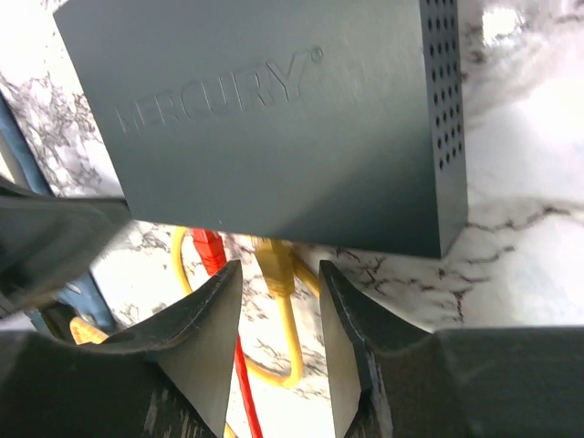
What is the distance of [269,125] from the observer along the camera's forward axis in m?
0.102

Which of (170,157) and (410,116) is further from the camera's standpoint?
(170,157)

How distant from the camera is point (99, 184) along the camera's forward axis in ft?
0.863

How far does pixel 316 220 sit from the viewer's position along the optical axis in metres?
0.106

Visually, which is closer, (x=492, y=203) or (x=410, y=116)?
(x=410, y=116)

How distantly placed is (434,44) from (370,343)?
62 millimetres

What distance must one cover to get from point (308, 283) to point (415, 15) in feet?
0.374

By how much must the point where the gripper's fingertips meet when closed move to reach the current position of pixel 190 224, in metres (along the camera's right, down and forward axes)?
(-0.038, -0.018, 0.003)

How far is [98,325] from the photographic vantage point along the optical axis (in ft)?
1.348

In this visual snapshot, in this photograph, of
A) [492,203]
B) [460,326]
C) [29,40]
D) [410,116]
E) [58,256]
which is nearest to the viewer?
[410,116]

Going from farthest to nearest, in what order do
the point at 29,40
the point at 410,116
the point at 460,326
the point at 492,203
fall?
the point at 29,40
the point at 460,326
the point at 492,203
the point at 410,116

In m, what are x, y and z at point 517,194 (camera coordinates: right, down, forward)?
(0.059, -0.007, 0.094)

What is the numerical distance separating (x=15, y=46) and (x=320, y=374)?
30.2cm

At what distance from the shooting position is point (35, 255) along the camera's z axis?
0.207m

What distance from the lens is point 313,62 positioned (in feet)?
0.278

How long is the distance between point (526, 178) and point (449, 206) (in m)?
0.023

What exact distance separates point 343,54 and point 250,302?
152mm

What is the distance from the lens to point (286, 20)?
0.083m

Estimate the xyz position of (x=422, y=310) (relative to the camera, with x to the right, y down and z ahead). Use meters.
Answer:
(0.046, 0.033, 0.130)

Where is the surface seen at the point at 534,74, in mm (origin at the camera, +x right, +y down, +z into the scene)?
(55, -34, 82)

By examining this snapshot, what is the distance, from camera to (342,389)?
0.078 meters

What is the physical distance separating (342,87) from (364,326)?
55 millimetres

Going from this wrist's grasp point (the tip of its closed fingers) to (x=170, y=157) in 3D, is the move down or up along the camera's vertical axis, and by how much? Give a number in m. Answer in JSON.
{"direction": "up", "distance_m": 0.045}

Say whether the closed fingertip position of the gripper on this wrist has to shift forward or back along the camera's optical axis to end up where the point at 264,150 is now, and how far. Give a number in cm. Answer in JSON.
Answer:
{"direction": "back", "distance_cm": 4.2}

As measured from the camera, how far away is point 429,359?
36mm

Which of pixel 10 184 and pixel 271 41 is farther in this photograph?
pixel 10 184

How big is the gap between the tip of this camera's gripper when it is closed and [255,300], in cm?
5.6
